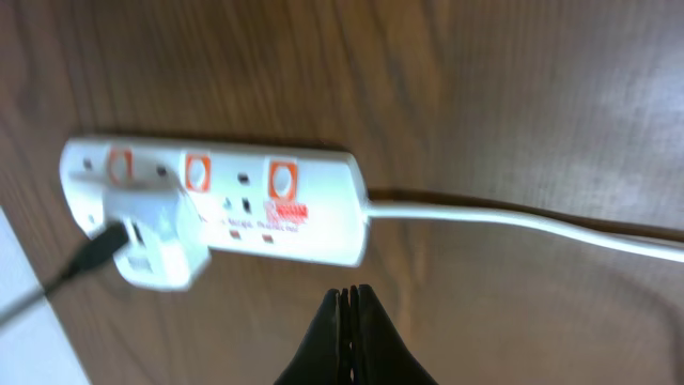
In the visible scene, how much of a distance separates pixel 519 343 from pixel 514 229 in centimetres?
9.4

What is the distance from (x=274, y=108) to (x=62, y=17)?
5.65 inches

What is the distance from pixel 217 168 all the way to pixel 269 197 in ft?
0.119

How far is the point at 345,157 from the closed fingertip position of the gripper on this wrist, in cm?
11.8

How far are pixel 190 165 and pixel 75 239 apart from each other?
0.168m

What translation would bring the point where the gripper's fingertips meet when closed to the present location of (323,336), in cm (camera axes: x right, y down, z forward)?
(-0.3, -0.6, -2.5)

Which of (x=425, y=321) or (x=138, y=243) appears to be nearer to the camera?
(x=138, y=243)

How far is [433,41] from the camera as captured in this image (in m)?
0.176

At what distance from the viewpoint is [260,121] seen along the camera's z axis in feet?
0.698

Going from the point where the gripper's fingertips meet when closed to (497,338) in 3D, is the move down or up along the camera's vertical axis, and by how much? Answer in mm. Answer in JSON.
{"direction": "down", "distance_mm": 70}

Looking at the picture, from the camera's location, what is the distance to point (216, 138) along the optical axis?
22.3cm

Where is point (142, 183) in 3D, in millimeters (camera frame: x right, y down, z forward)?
(-118, -4, 207)

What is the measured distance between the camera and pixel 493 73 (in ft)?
0.577

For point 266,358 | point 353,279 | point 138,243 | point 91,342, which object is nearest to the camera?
point 138,243

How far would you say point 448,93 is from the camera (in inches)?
7.26

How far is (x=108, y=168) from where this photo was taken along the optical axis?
221mm

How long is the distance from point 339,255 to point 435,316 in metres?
0.093

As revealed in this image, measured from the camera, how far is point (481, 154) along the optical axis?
7.63 inches

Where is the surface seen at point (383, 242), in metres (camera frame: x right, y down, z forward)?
(0.030, 0.034, 0.231)

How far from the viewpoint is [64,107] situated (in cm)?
23.8

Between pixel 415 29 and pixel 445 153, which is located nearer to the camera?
pixel 415 29

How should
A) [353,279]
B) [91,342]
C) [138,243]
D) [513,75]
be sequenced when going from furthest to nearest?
[91,342]
[353,279]
[138,243]
[513,75]

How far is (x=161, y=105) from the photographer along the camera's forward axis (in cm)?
22.2

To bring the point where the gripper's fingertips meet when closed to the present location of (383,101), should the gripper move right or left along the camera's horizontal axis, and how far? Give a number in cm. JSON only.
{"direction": "right", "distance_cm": 2.5}

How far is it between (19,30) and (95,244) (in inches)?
6.23

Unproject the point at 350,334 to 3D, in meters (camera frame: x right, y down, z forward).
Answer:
(0.002, 0.029, 0.071)
